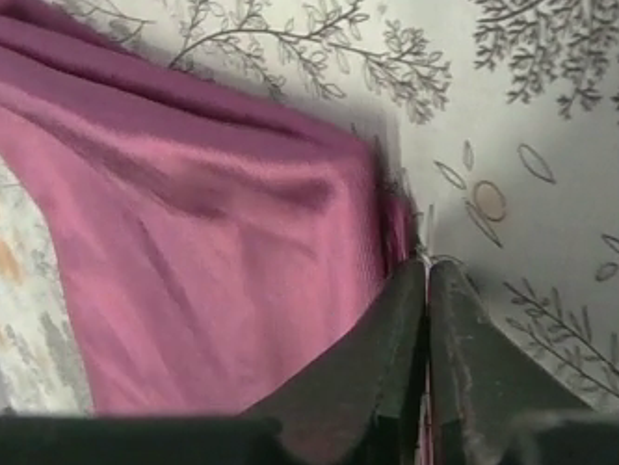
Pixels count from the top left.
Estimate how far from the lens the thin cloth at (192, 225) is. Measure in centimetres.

22.6cm.

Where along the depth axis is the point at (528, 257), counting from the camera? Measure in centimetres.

13.2cm.

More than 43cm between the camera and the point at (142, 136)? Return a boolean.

False

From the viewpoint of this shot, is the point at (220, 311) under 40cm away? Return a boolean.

True

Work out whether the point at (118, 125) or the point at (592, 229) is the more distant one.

The point at (118, 125).

